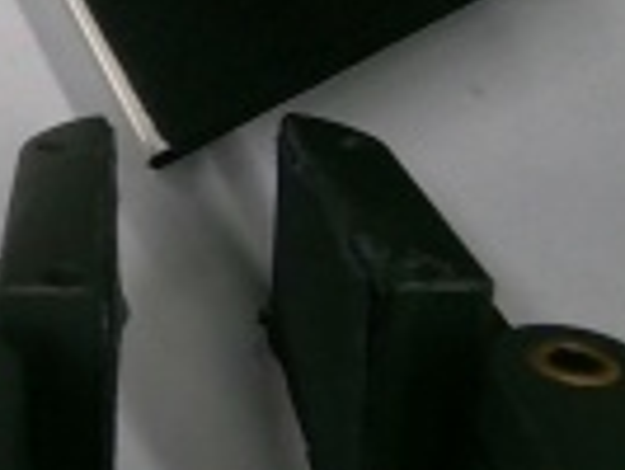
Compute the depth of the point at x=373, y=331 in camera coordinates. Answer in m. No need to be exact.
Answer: 0.07 m or so.
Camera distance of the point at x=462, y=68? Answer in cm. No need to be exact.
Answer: Close to 12 cm.
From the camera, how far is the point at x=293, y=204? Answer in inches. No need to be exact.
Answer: The point at x=293, y=204 sits about 4 in away.
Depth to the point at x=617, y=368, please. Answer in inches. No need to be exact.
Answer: Roughly 3 in.
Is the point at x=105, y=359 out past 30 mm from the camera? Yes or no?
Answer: yes
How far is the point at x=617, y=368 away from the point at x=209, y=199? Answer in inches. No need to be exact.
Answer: Straight line: 2 in.
